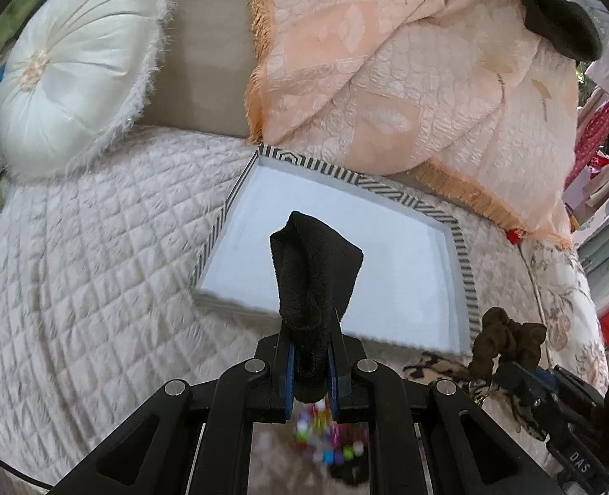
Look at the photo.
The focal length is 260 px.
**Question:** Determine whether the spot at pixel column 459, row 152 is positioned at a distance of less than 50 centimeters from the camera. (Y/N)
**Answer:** Y.

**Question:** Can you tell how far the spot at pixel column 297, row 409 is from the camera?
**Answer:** From where the picture was taken, the spot at pixel column 297, row 409 is about 19.6 centimeters away.

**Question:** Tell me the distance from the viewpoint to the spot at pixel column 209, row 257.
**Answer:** The z-distance from the camera to the spot at pixel column 209, row 257 is 23.7 centimeters.

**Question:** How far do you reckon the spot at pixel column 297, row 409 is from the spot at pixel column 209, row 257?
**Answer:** Measured in 3D, the distance from the spot at pixel column 297, row 409 to the spot at pixel column 209, row 257 is 16.3 centimeters.

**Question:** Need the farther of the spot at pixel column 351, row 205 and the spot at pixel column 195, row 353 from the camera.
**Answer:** Of the two, the spot at pixel column 351, row 205 and the spot at pixel column 195, row 353, the farther is the spot at pixel column 351, row 205.

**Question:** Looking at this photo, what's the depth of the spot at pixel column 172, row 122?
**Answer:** The distance between the lens and the spot at pixel column 172, row 122 is 39.8 centimeters.

